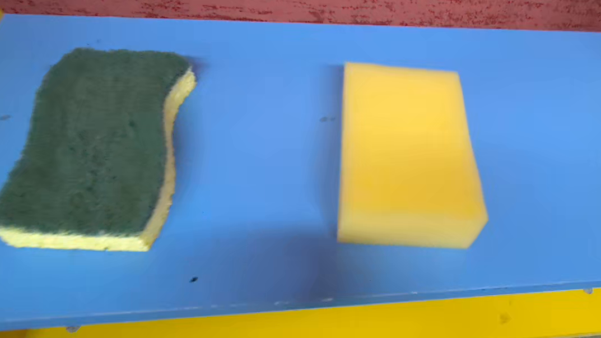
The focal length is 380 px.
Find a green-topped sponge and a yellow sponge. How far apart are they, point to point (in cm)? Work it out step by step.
Green-topped sponge: pixel (87, 190), depth ≈ 17.4 cm
Yellow sponge: pixel (408, 174), depth ≈ 18.8 cm
Offset in the image plane ≈ 15.0 cm
Depth offset = 18.8 − 17.4 = 1.4 cm
Distance = √(offset in the image plane² + depth offset²) = √(15.0² + 1.4²) = 15.1 cm
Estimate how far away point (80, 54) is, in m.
0.22
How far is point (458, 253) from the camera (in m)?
0.20
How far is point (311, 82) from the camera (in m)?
0.26
